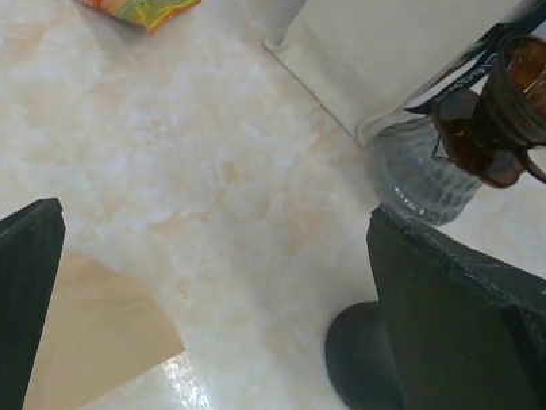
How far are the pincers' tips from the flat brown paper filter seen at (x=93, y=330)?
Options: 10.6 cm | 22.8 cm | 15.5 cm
22.8 cm

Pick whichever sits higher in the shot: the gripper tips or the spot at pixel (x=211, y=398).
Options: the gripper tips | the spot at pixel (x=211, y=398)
the gripper tips

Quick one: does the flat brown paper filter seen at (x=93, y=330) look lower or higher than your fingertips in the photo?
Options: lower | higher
lower

